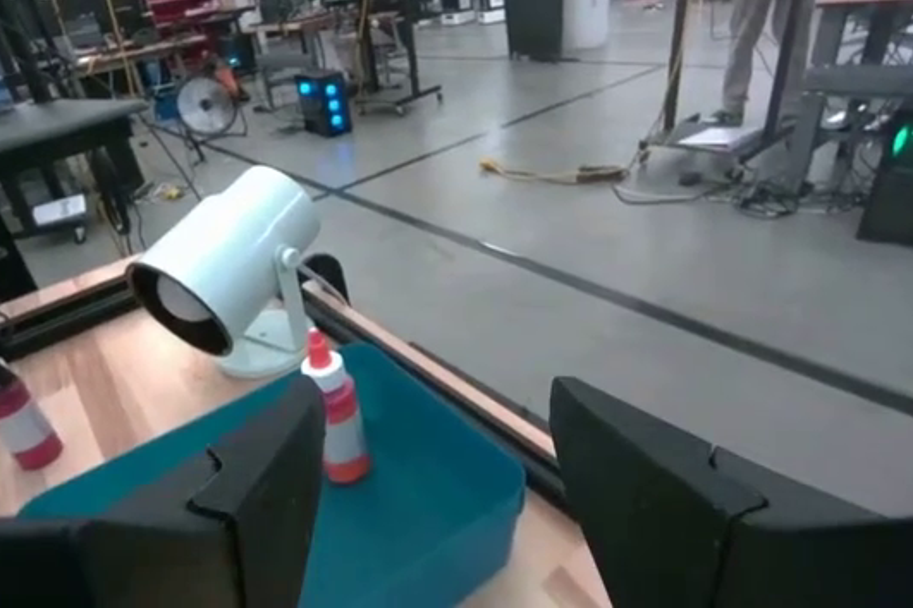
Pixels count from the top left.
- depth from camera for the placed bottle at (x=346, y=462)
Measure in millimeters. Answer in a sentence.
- It's about 385mm away.
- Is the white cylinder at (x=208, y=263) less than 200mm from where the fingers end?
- No
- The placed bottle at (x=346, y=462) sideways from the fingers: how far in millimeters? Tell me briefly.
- 38mm left to line up with the placed bottle at (x=346, y=462).
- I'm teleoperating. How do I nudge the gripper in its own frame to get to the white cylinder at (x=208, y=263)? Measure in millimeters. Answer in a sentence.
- In gripper coordinates, the offset from the fingertips to the white cylinder at (x=208, y=263) is 151mm left, 71mm down and 326mm forward.
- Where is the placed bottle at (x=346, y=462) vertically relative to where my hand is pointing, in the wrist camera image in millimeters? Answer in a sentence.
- Jog 184mm down.
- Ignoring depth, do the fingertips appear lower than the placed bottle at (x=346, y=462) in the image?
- No.
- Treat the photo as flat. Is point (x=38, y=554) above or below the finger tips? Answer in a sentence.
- In the photo, point (x=38, y=554) is below the finger tips.
